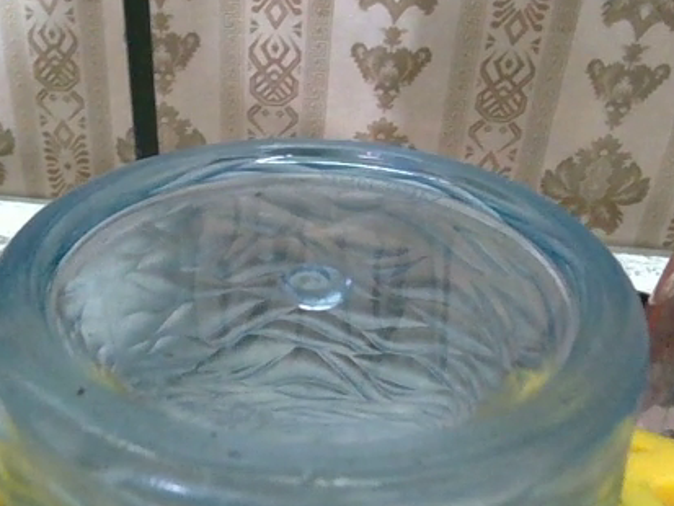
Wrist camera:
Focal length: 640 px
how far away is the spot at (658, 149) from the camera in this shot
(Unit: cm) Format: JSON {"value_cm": 41.2}
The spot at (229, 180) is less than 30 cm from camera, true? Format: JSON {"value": true}
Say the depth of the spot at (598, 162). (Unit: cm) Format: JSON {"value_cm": 41.7}
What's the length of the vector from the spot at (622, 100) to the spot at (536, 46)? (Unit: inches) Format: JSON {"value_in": 2.6}
